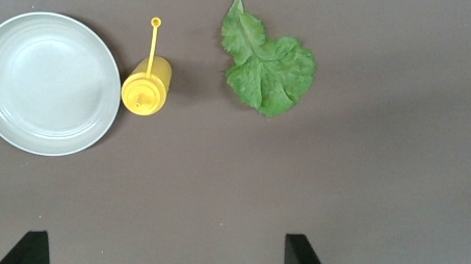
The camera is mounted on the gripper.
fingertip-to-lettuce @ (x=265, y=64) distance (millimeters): 422
